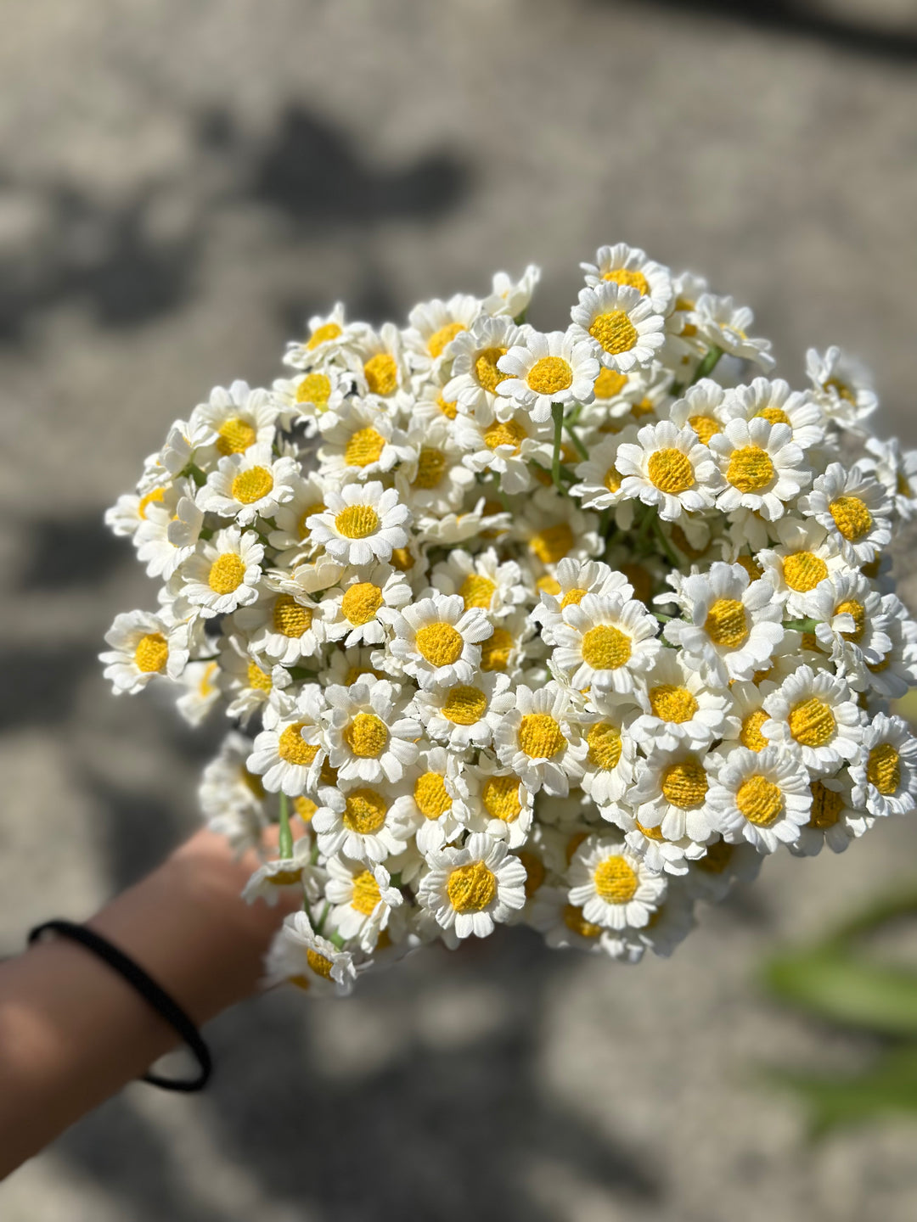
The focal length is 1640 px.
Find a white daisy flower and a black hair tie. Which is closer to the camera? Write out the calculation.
White daisy flower: pixel (727, 622), depth ≈ 32.1 cm
Black hair tie: pixel (148, 996), depth ≈ 43.6 cm
Depths: 32.1 < 43.6
Answer: white daisy flower
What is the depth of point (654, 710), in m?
0.324
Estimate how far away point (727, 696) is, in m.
0.323
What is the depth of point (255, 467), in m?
0.346
